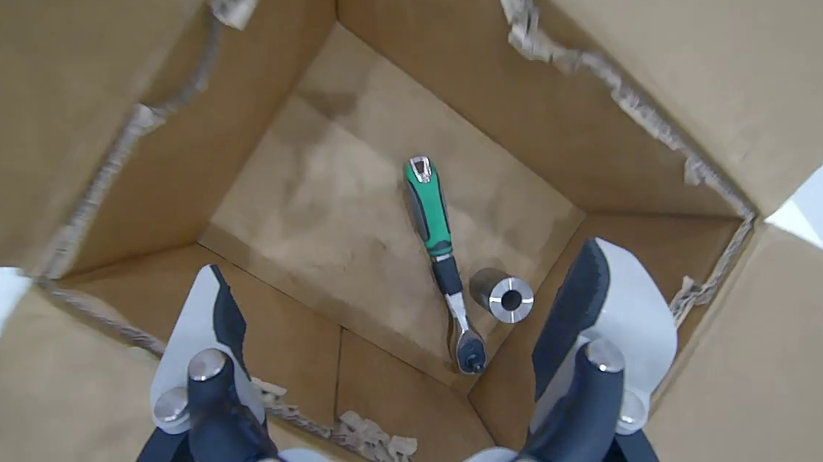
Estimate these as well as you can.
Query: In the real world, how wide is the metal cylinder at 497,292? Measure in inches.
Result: 1.4
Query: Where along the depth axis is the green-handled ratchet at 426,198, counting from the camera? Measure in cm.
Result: 29.5
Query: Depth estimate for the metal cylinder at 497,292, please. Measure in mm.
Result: 290
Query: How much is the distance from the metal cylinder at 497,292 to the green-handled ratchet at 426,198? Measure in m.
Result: 0.098
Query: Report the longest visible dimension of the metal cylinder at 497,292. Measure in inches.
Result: 2.3
